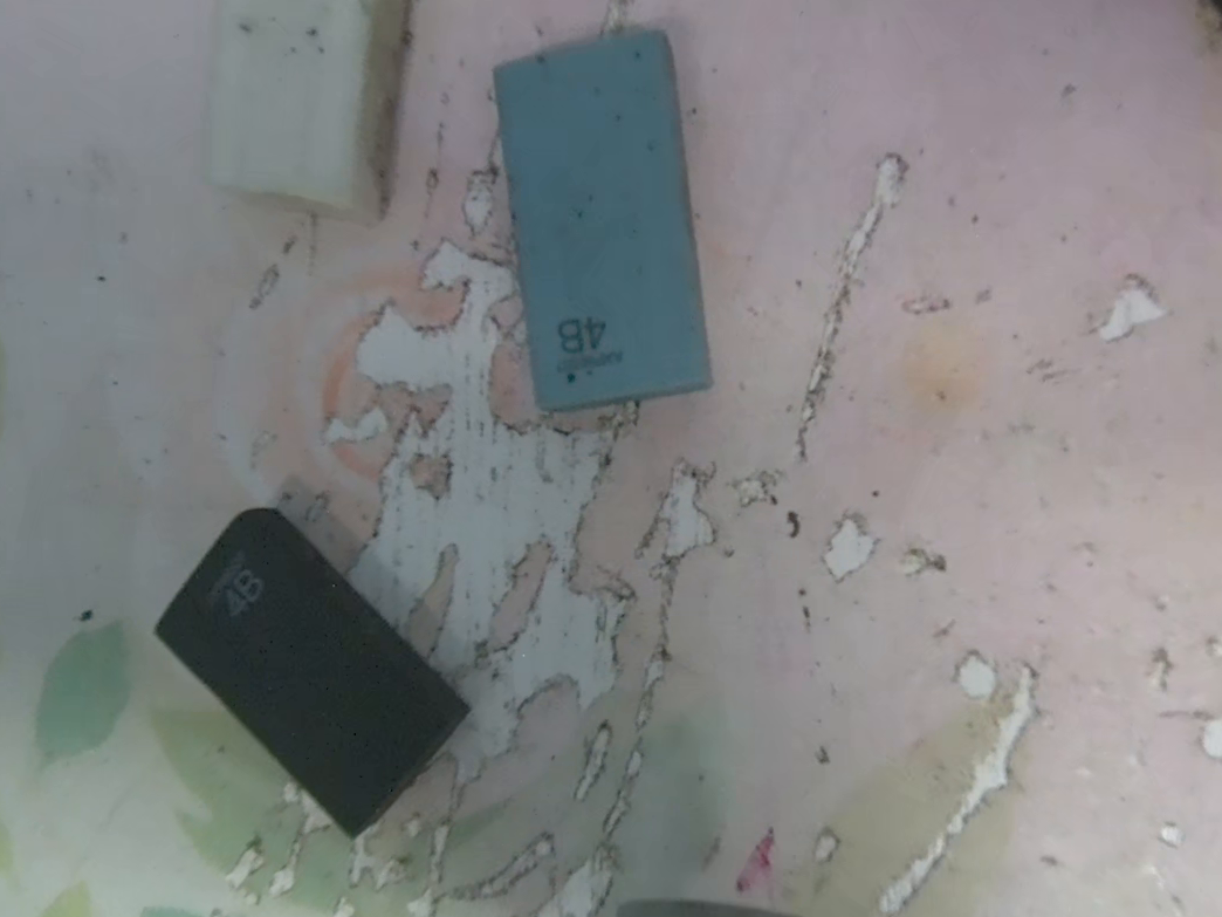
If the image's left-right axis were kept as is, which side of the blue eraser at pixel (589, 101) would the black eraser at pixel (300, 657) be on: right or left? Left
Counting pixel columns from the left edge, does the blue eraser at pixel (589, 101) sit in a lower-numbered column than the black eraser at pixel (300, 657)? No
Moving your eyes downward from the top of the picture, which do you hit first: the blue eraser at pixel (589, 101) or the black eraser at pixel (300, 657)? The blue eraser
